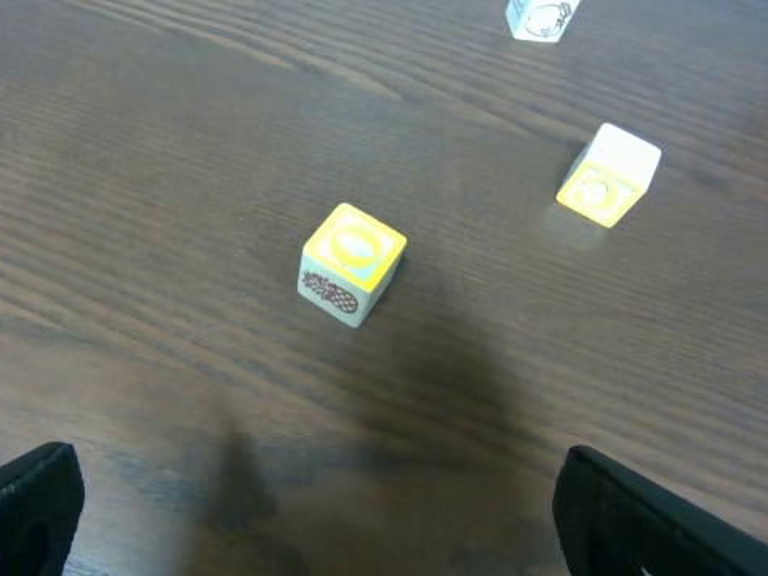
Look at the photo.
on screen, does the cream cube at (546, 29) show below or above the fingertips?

above

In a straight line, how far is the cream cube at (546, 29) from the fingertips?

32.7 centimetres

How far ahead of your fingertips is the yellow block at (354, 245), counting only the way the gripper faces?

10.9 centimetres

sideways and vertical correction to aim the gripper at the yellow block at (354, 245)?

right 1.5 centimetres and up 0.2 centimetres

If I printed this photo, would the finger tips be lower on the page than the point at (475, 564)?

no

